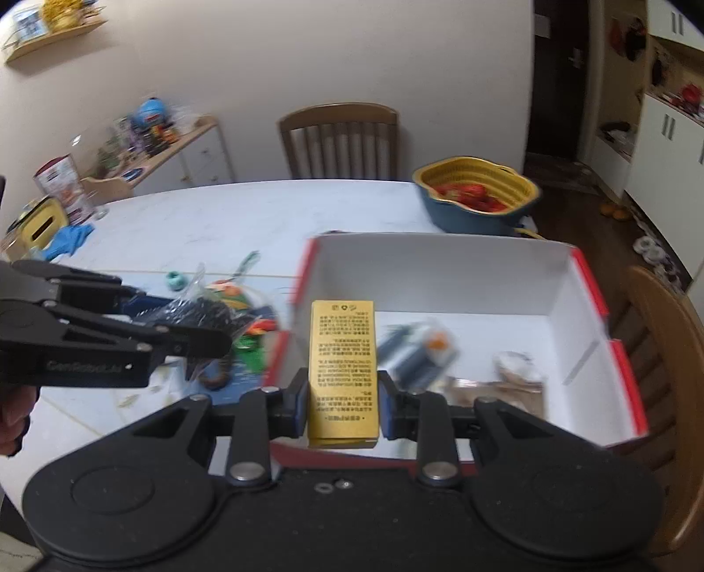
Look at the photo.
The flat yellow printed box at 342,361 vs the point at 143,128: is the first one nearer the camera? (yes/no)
yes

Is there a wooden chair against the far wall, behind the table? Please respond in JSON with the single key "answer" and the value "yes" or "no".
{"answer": "yes"}

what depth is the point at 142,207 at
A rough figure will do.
It's 73 cm away.

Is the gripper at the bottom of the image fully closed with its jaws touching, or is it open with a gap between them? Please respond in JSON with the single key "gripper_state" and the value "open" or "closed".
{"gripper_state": "open"}

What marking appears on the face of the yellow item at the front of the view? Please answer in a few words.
Lines of dark printed text

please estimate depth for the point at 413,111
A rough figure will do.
Its depth is about 109 cm.

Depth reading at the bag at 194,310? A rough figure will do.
I'd say 18 cm.

